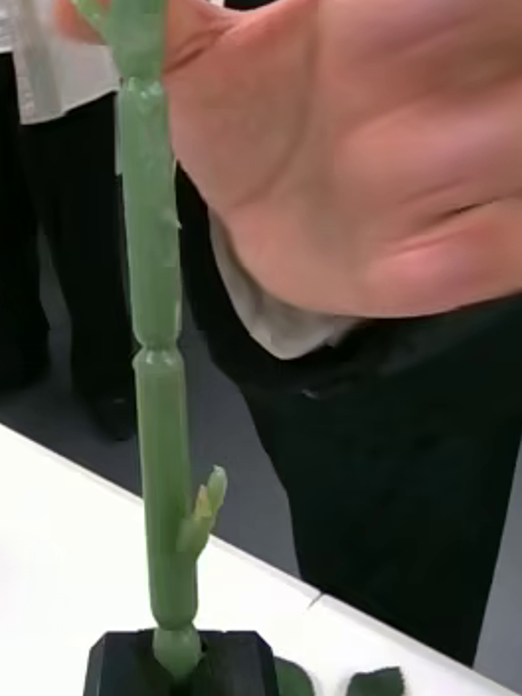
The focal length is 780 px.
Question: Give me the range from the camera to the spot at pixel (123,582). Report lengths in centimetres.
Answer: 54.6 cm.

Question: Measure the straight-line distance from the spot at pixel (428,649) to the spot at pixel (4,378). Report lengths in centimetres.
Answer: 149.8 cm.

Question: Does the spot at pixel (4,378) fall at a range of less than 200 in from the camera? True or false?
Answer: True.

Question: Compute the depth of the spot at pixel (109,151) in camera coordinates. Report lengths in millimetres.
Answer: 1432 mm.

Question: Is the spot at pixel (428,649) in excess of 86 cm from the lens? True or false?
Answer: False.

